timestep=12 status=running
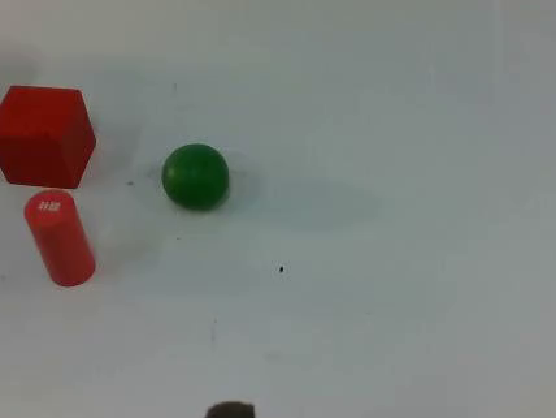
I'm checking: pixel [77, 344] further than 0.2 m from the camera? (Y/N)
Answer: Y
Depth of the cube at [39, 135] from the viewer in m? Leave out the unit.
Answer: 0.510
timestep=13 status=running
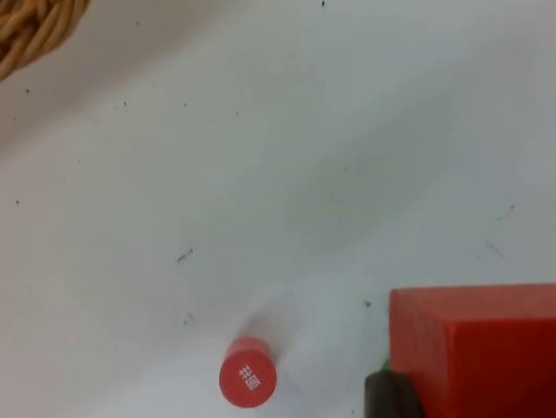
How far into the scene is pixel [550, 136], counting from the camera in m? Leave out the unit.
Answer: 0.399
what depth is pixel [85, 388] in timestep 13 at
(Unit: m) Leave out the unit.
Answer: 0.364
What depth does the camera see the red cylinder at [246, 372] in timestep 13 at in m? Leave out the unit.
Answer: 0.313
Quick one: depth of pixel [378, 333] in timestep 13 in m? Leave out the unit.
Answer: 0.377
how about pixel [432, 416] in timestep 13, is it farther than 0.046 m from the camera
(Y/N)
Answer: Y
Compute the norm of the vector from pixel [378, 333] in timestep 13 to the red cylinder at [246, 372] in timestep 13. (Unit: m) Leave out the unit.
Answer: 0.099
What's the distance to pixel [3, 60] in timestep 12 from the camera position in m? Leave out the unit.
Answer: 0.645
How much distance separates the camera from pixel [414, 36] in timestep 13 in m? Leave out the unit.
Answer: 0.401
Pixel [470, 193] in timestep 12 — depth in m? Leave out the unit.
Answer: 0.529
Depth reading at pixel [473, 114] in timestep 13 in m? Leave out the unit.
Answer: 0.398
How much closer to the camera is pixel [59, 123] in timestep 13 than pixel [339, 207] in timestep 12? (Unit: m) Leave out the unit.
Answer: 0.143
